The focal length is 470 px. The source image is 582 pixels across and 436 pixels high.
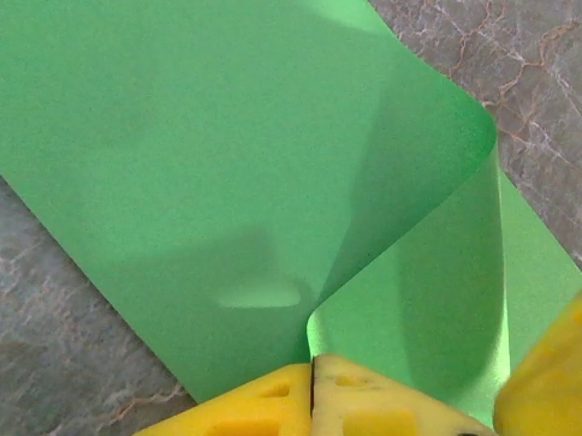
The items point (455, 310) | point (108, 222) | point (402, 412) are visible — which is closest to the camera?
point (402, 412)

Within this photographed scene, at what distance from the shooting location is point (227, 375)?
0.092 meters

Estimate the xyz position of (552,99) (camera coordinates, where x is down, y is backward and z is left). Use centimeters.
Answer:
(-3.8, -14.5, -8.3)

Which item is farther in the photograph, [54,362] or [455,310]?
[455,310]

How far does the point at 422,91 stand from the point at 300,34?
37 millimetres

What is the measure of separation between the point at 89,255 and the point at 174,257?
0.60 inches

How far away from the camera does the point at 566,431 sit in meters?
0.069

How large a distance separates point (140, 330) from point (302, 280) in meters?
0.033

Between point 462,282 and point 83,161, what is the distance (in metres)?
0.089

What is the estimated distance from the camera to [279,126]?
10.9 cm

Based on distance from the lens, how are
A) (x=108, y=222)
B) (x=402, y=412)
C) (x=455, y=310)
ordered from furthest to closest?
(x=455, y=310), (x=108, y=222), (x=402, y=412)

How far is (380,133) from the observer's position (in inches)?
4.65

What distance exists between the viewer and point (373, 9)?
0.419ft

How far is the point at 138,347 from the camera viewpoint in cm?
8.8

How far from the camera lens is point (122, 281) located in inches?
3.51

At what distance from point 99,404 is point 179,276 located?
1.01 inches

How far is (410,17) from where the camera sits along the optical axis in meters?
0.132

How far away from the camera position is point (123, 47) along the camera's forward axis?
100 millimetres

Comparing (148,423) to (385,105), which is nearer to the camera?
(148,423)

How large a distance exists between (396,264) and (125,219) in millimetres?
60

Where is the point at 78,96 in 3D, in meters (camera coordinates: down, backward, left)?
(-0.024, -0.095, 0.042)

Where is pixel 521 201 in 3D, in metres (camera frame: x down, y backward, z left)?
(-0.005, -0.129, -0.065)

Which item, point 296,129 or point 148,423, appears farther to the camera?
point 296,129
